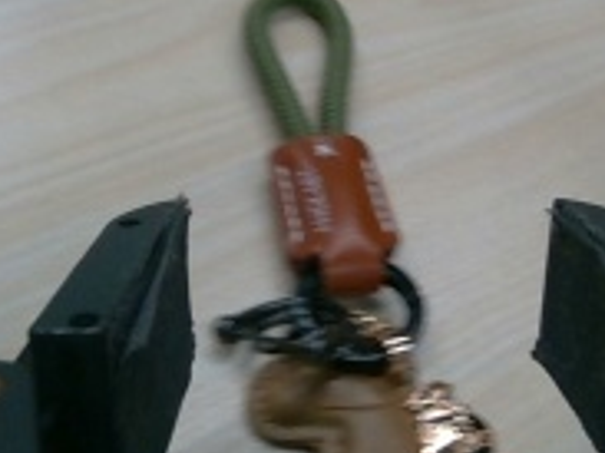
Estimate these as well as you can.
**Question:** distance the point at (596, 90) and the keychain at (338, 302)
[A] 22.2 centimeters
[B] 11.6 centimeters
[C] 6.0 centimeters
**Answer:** B

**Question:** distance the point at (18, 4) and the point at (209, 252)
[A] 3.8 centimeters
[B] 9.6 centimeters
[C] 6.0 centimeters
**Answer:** B

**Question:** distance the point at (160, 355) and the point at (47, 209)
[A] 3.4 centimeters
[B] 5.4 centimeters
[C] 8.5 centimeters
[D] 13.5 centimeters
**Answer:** C

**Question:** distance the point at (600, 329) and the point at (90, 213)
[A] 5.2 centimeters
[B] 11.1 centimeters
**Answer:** B

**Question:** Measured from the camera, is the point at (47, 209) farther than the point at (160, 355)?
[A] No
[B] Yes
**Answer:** B

